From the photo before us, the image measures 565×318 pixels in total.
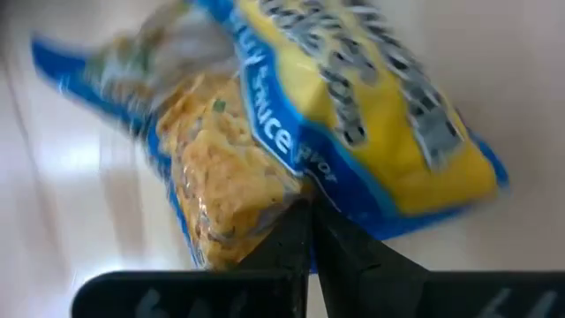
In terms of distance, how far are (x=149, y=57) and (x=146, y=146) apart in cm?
4.3

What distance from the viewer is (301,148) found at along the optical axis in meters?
0.096

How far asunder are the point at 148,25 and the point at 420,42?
122mm

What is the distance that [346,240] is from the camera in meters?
0.072

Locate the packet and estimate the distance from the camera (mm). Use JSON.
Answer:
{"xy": [354, 115], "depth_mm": 93}

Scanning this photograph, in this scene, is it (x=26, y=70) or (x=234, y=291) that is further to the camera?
(x=26, y=70)

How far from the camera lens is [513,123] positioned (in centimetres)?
10.0

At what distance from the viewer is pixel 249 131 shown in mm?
107

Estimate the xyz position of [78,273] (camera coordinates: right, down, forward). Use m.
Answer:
(-0.131, 0.071, 0.179)

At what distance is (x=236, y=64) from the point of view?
121 mm

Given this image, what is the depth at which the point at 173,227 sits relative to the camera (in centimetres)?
15.1

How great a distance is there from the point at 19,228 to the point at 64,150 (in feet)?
0.242

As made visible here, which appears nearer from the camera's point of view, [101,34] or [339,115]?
[339,115]

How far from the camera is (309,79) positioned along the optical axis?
3.75 inches

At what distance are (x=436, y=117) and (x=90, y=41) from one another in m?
0.172

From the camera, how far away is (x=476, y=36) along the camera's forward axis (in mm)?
100

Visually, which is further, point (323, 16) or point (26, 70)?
point (26, 70)

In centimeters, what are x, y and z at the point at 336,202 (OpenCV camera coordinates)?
(1.8, 1.4, 9.8)
